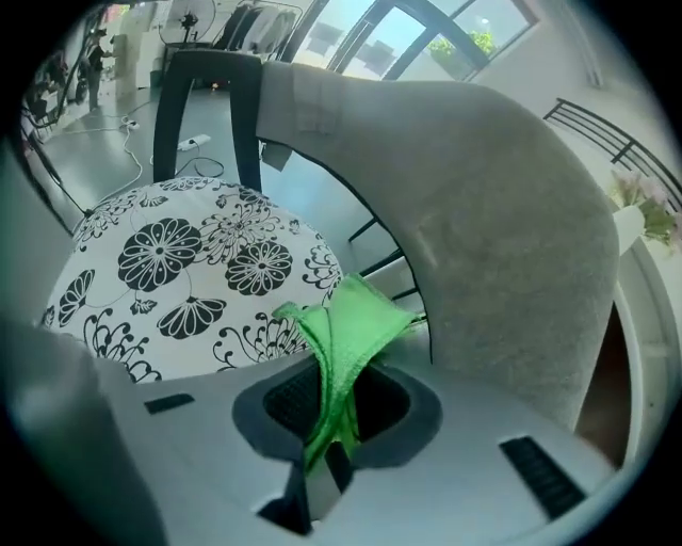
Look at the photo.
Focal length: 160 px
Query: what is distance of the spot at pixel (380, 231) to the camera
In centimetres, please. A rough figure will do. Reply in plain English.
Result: Close to 119cm.
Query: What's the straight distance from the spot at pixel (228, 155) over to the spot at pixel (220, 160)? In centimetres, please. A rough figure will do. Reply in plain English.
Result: Just about 9cm.
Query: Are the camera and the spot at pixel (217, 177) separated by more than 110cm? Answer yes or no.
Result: no
